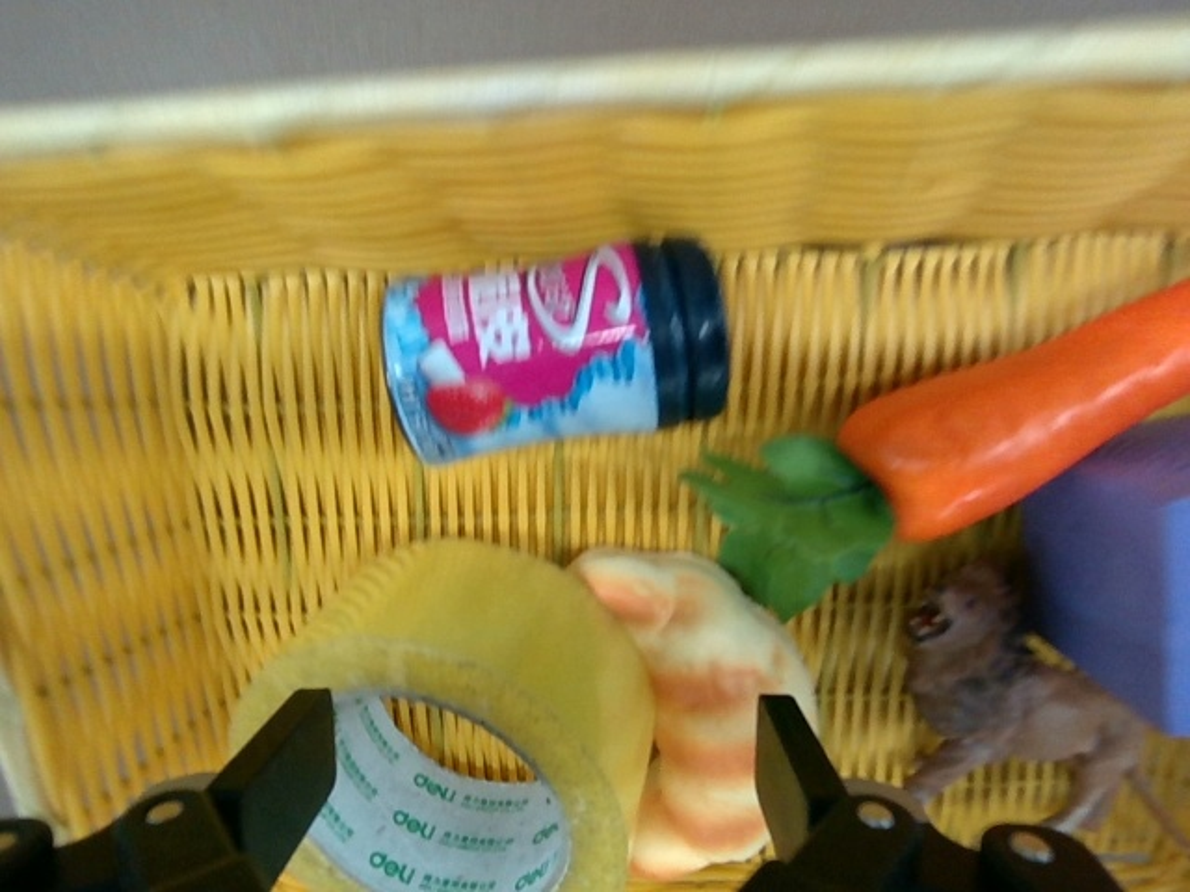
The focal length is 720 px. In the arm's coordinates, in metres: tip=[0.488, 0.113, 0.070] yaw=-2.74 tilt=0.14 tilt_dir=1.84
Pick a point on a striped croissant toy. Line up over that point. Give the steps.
Striped croissant toy: pixel (705, 716)
Where the gripper would land: (554, 688)
Gap right in the picture ≈ 0.040 m
Gap up in the picture ≈ -0.027 m
Picture right, in the arm's axes = (cos(yaw), sin(yaw)) = (cos(-2.74), sin(-2.74)) = (-0.920, -0.391)
Picture up, in the arm's axes = (-sin(yaw), cos(yaw)) = (0.391, -0.920)
Move = gap right * picture right + gap up * picture up = 0.040 * (-0.920, -0.391) + (-0.027) * (0.391, -0.920) = (-0.047, 0.009) m
Goal = tip + move = (0.488, 0.113) + (-0.047, 0.009) = (0.441, 0.122) m
Length of the move = sqrt((-0.047)^2 + 0.009^2) = 0.048 m
Lined up already (within 0.02 m)? 0.048 >= 0.02, so no
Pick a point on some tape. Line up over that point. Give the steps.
Tape: pixel (463, 688)
Where the gripper would land: (554, 688)
Gap right in the picture ≈ -0.022 m
Gap up in the picture ≈ 0.003 m
Picture right, in the arm's axes = (cos(yaw), sin(yaw)) = (cos(-2.74), sin(-2.74)) = (-0.920, -0.391)
Picture up, in the arm's axes = (-sin(yaw), cos(yaw)) = (0.391, -0.920)
Move = gap right * picture right + gap up * picture up = -0.022 * (-0.920, -0.391) + 0.003 * (0.391, -0.920) = (0.021, 0.006) m
Goal = tip + move = (0.488, 0.113) + (0.021, 0.006) = (0.509, 0.119) m
Length of the move = sqrt(0.021^2 + 0.006^2) = 0.022 m
Lined up already (within 0.02 m)? 0.022 >= 0.02, so no
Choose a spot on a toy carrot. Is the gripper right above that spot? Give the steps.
Toy carrot: pixel (1021, 428)
Where the gripper would land: (554, 688)
Gap right in the picture ≈ 0.117 m
Gap up in the picture ≈ 0.057 m
Picture right, in the arm's axes = (cos(yaw), sin(yaw)) = (cos(-2.74), sin(-2.74)) = (-0.920, -0.391)
Picture up, in the arm's axes = (-sin(yaw), cos(yaw)) = (0.391, -0.920)
Move = gap right * picture right + gap up * picture up = 0.117 * (-0.920, -0.391) + 0.057 * (0.391, -0.920) = (-0.085, -0.098) m
Goal = tip + move = (0.488, 0.113) + (-0.085, -0.098) = (0.403, 0.015) m
Length of the move = sqrt((-0.085)^2 + (-0.098)^2) = 0.130 m
Lined up (within 0.02 m)? 0.130 >= 0.02, so no
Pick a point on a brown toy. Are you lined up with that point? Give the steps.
Brown toy: pixel (1014, 716)
Where the gripper would land: (554, 688)
Gap right in the picture ≈ 0.131 m
Gap up in the picture ≈ -0.032 m
Picture right, in the arm's axes = (cos(yaw), sin(yaw)) = (cos(-2.74), sin(-2.74)) = (-0.920, -0.391)
Picture up, in the arm's axes = (-sin(yaw), cos(yaw)) = (0.391, -0.920)
Move = gap right * picture right + gap up * picture up = 0.131 * (-0.920, -0.391) + (-0.032) * (0.391, -0.920) = (-0.133, -0.022) m
Goal = tip + move = (0.488, 0.113) + (-0.133, -0.022) = (0.355, 0.091) m
Length of the move = sqrt((-0.133)^2 + (-0.022)^2) = 0.135 m
Lined up (within 0.02 m)? 0.135 >= 0.02, so no
